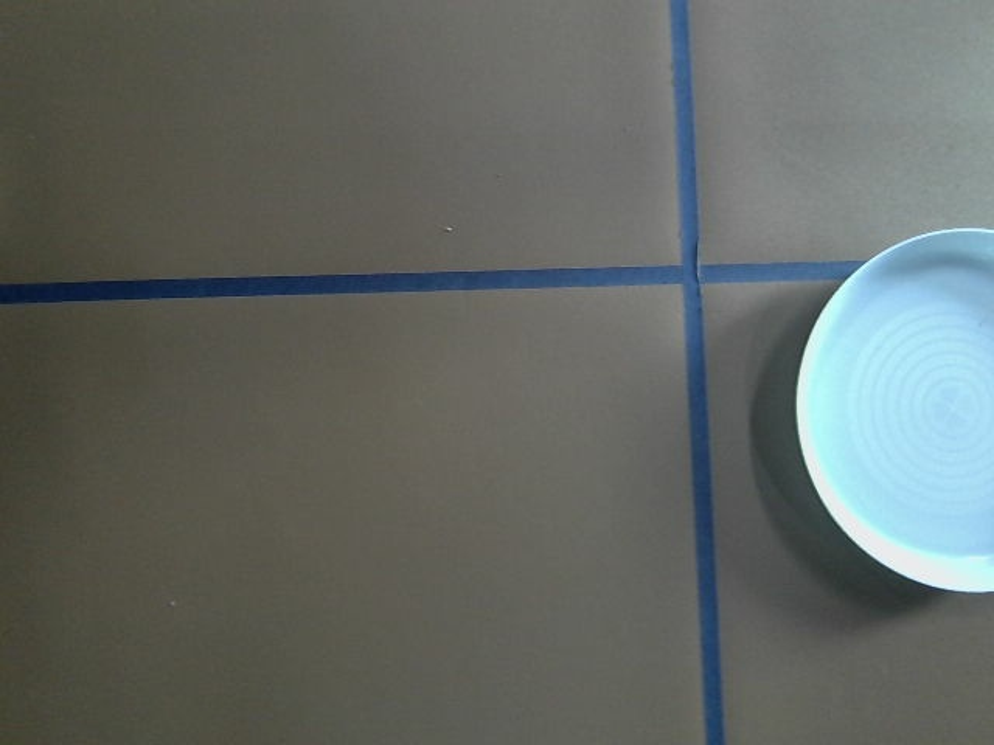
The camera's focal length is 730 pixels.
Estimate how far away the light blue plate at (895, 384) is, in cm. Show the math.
Physical size: about 16.6 cm
Edge pixels: (895, 246), (895, 570)
Apparent size = 570 - 246 = 324 px
Distance from the camera = focal length * physical size / apparent size = 730 * 16.6 / 324 = 37.4 cm
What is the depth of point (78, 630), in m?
0.377
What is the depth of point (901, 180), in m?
0.390
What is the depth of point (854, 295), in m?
0.378
